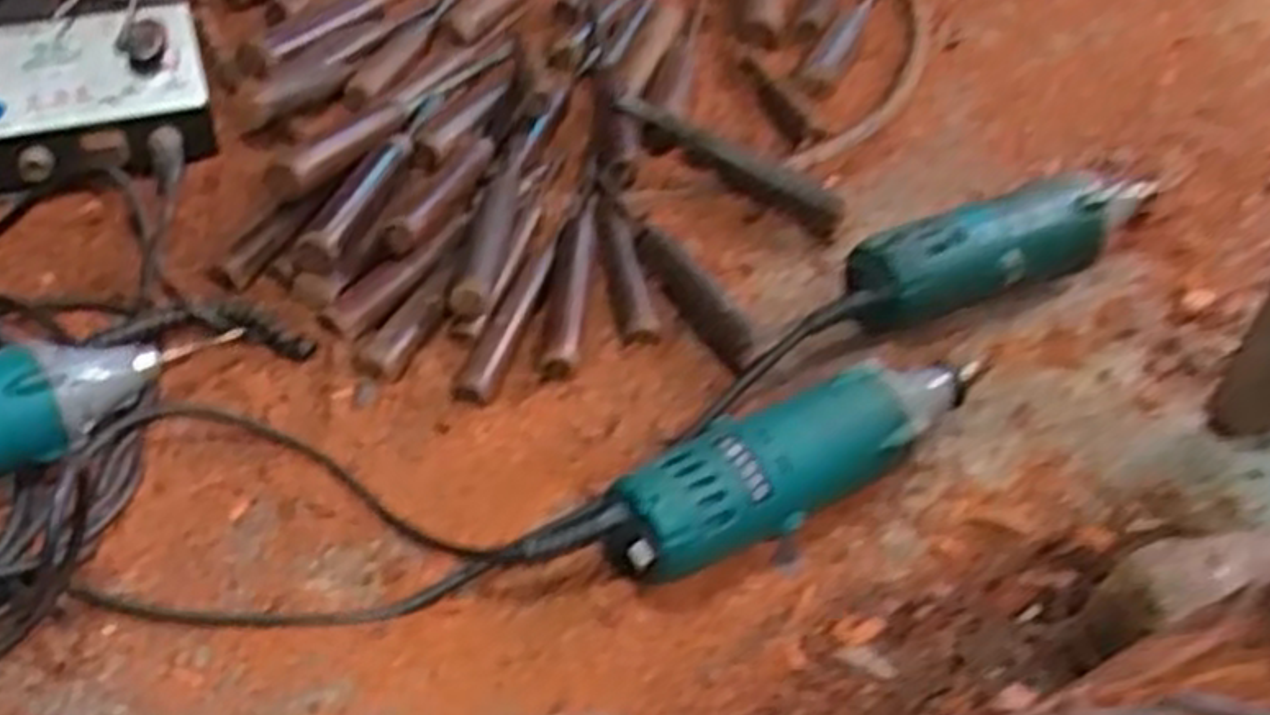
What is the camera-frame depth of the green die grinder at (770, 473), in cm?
55.4
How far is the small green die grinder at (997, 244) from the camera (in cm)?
66.7
